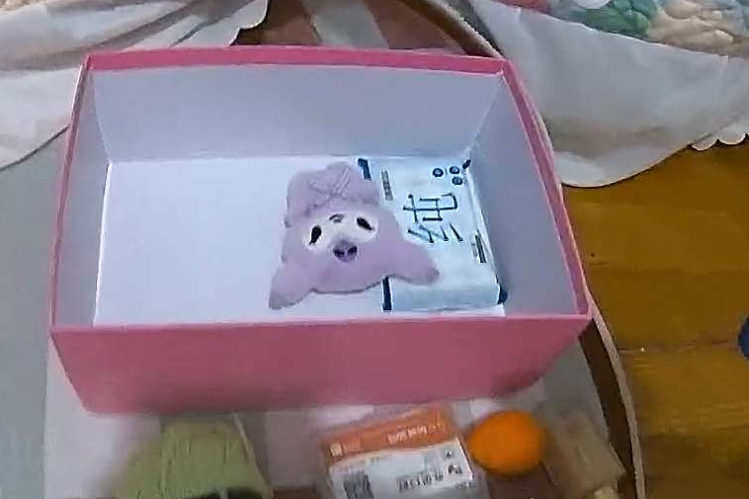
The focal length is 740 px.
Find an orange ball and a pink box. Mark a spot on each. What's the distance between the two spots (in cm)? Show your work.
Orange ball: pixel (506, 445), depth ≈ 42.2 cm
Pink box: pixel (187, 146), depth ≈ 51.0 cm
Gap across the image ≈ 28.9 cm
Depth gap = 51.0 - 42.2 = 8.8 cm
Distance = √(gap across the image² + depth gap²) = √(28.9² + 8.8²) = 30.2 cm
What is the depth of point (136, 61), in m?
0.432
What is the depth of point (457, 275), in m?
0.487
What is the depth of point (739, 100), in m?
0.504
